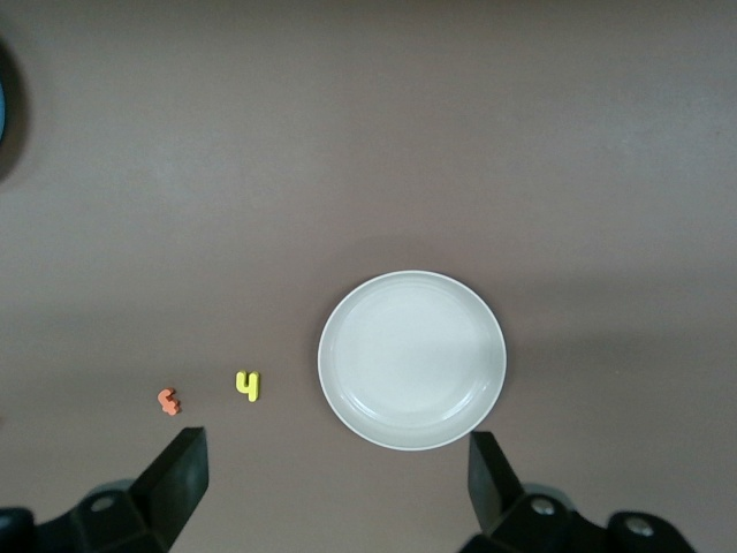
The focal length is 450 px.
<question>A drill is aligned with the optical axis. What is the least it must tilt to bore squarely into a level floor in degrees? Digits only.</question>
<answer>9</answer>
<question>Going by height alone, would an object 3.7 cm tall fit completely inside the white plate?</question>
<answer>no</answer>
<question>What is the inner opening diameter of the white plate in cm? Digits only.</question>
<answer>18.8</answer>
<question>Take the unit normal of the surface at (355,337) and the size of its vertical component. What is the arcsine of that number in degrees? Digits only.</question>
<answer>85</answer>
